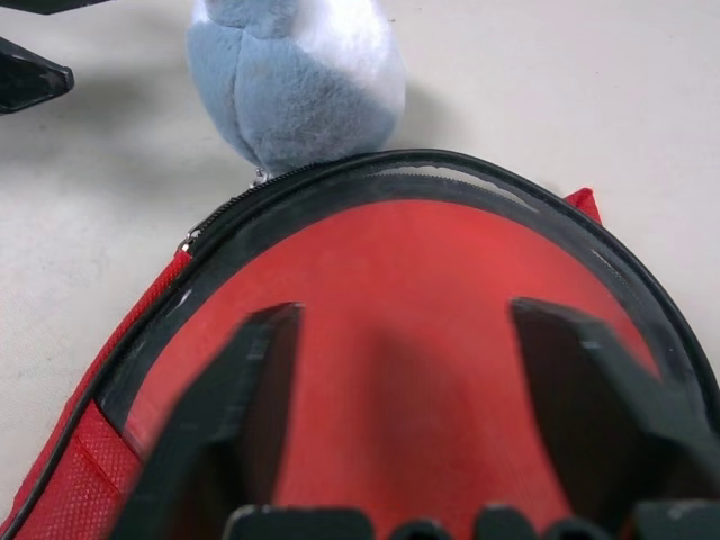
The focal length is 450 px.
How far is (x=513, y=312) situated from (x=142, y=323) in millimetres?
108

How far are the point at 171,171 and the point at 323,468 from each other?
13.7 centimetres

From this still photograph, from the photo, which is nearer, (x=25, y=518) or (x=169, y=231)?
(x=25, y=518)

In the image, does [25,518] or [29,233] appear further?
[29,233]

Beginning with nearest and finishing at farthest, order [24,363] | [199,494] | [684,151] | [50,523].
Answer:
[199,494], [50,523], [24,363], [684,151]

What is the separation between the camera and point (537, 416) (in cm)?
9.5

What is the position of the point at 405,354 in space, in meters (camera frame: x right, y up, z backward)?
(0.015, -0.026, -0.134)

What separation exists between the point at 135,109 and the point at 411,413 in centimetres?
18.2

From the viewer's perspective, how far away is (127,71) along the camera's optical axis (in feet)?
0.706

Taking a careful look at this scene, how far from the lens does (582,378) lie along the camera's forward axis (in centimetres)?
7.6

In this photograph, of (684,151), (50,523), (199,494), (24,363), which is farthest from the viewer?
(684,151)

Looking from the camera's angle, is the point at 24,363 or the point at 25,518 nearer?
the point at 25,518

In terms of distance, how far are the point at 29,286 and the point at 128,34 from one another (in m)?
0.143

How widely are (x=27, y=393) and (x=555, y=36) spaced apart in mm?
300

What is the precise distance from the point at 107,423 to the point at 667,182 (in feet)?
0.783

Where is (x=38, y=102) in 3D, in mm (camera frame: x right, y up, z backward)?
(-98, 52, -136)

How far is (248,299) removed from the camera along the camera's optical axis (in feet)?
0.467

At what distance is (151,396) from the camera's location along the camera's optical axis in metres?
0.127

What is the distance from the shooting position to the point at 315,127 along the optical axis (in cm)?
14.8

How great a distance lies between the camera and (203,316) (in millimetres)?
140

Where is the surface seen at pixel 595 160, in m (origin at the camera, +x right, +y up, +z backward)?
(0.111, 0.051, -0.203)

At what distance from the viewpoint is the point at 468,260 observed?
152mm

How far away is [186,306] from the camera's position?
14.1 centimetres
